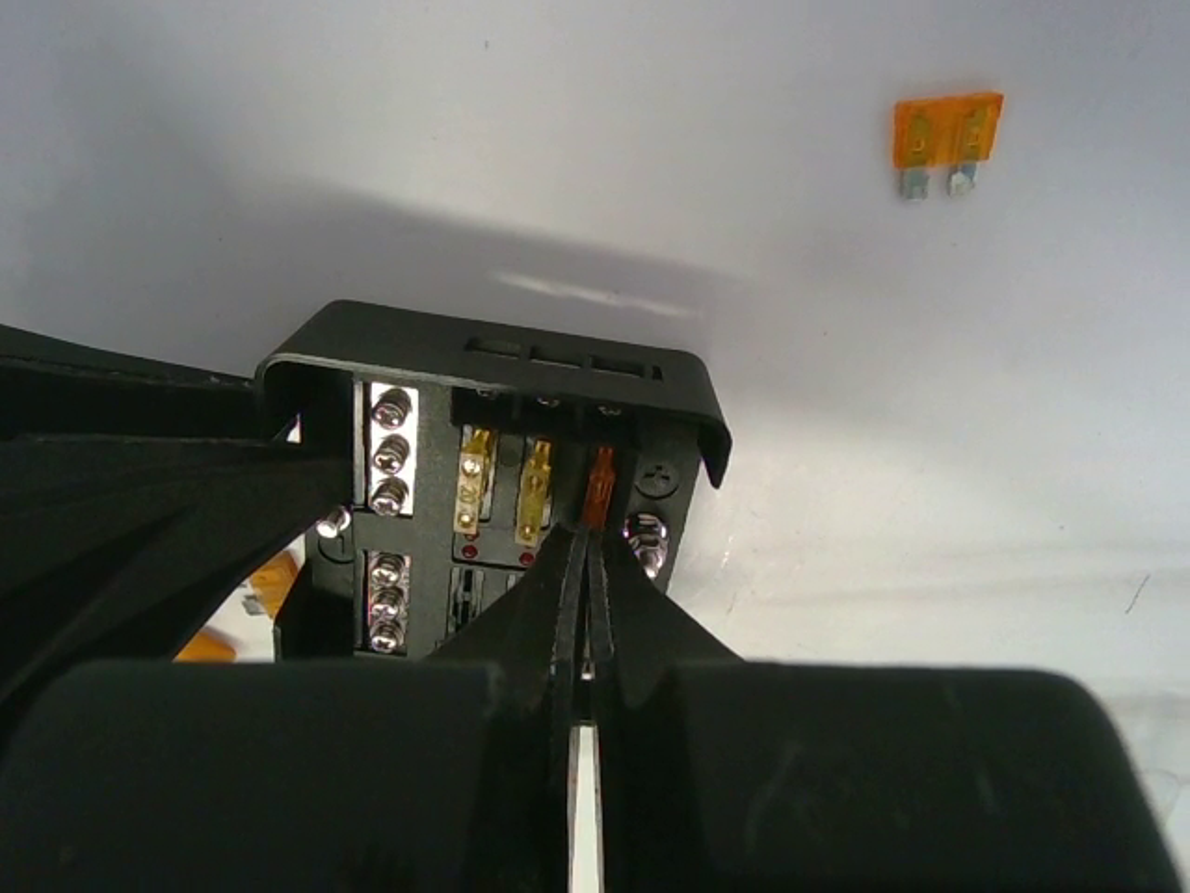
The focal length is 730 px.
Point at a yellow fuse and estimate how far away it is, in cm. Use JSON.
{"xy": [534, 479], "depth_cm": 14.1}
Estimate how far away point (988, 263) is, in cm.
15.0
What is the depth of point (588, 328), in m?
0.159
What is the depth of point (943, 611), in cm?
19.7
